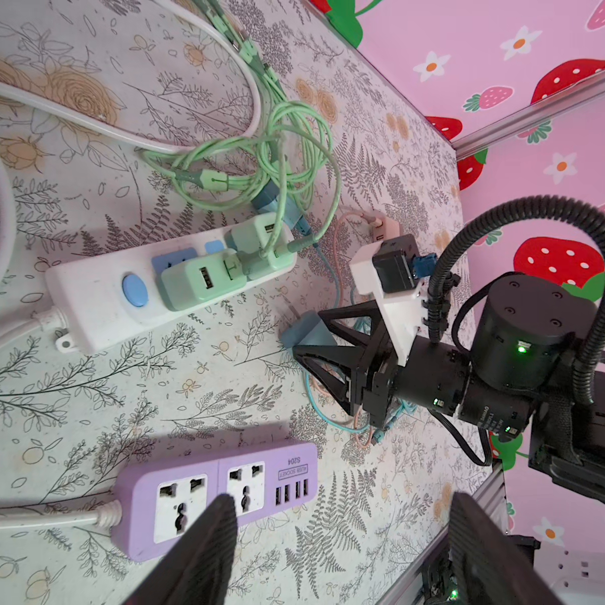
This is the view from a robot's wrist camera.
What horizontal-and-vertical displacement aligns the gripper with the white power strip at column 88, row 282? In m, please.
0.152 meters left / 0.014 meters up.
Distance the end effector must still advance to draw level with the white power strip at column 88, row 282? In m, please.
0.123 meters.
What lateral correction lines the TCP up with the round blue button? In m, please.
0.135 meters left.
How far in front of the tool tip does the round blue button sit along the approach axis, ignoring sideways offset? In m, please.
0.136 meters.
